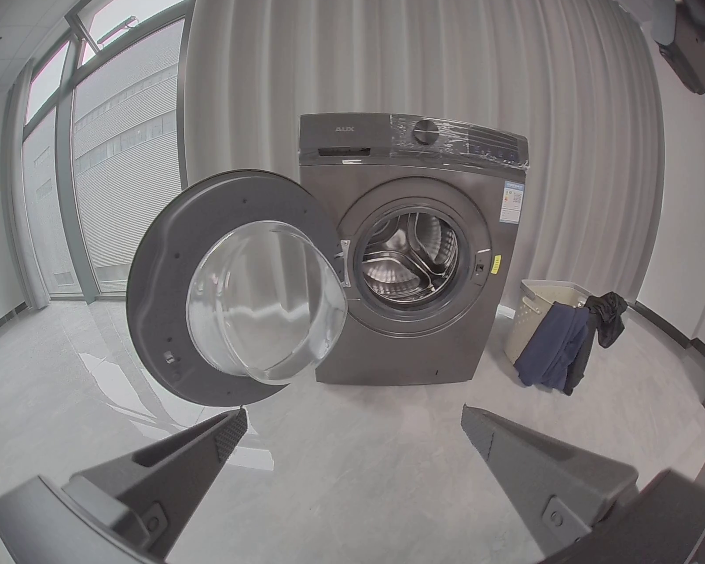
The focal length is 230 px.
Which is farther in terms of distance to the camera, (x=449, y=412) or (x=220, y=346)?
(x=449, y=412)

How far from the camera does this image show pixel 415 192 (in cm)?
53.9

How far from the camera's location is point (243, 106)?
2.816ft

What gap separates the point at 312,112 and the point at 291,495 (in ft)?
4.44

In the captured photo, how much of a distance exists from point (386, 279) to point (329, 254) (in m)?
0.44

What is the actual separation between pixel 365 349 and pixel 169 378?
549 millimetres

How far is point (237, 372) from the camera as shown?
363mm

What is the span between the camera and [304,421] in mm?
651

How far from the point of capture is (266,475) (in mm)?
472

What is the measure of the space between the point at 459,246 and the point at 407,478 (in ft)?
2.13

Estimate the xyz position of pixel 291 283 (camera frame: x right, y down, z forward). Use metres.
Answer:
(-0.115, 0.002, 0.425)

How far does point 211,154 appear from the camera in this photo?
3.035 ft

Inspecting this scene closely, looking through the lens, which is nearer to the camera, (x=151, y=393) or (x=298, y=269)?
(x=298, y=269)

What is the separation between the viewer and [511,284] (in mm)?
1245

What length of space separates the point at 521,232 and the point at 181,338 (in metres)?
1.54

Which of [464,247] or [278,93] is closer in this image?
[464,247]

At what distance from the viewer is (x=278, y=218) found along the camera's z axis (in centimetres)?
38.8

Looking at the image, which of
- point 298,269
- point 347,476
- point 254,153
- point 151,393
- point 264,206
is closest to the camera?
point 264,206

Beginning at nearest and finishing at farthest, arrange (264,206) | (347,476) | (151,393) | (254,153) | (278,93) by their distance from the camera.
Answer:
(264,206) → (347,476) → (151,393) → (278,93) → (254,153)

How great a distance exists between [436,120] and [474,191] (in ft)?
0.65

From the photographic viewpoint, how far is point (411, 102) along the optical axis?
0.85 meters

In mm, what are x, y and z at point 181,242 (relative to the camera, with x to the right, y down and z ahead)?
(-231, -57, 266)

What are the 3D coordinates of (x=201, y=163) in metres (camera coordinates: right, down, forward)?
(-0.733, -0.590, 0.931)
